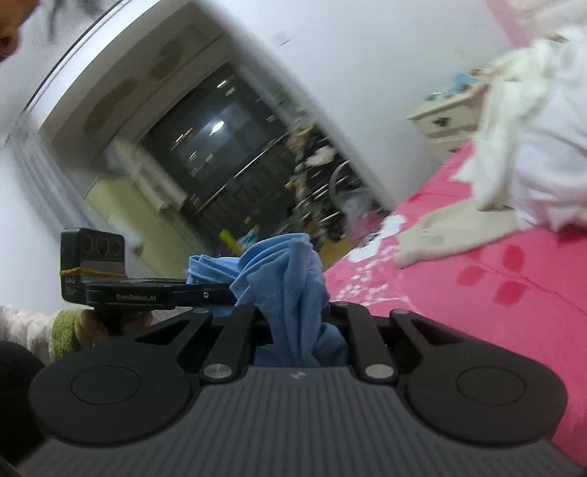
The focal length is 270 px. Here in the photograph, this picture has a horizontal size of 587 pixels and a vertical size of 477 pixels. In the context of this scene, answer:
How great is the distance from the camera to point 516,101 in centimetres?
25.9

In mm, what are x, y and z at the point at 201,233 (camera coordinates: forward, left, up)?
(3087, 1143, 40)

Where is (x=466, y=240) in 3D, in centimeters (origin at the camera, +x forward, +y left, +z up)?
(40.0, -28.3, -0.6)

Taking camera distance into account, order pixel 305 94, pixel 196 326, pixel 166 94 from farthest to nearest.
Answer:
1. pixel 166 94
2. pixel 305 94
3. pixel 196 326

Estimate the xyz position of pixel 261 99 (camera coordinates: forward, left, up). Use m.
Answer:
(2.944, 0.452, 1.624)

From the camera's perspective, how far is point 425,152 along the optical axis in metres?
1.433

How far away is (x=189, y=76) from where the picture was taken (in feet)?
8.525

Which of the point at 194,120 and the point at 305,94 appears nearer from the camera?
the point at 305,94

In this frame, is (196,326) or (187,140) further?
(187,140)

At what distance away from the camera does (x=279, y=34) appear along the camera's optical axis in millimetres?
1274

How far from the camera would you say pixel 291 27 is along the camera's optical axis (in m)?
1.251

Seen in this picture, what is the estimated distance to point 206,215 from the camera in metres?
3.103

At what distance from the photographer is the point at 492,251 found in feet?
1.133

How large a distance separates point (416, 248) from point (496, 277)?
18.5cm

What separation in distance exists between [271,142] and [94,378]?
3.243 metres

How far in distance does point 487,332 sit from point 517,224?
17.3 centimetres

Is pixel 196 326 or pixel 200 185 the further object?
pixel 200 185

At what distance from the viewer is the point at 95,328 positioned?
19.1 centimetres

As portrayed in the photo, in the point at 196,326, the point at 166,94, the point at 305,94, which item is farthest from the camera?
the point at 166,94

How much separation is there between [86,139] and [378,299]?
3320 mm

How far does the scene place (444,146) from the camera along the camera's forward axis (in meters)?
1.117

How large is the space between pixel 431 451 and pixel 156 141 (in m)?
3.650

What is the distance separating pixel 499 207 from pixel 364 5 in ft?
4.924
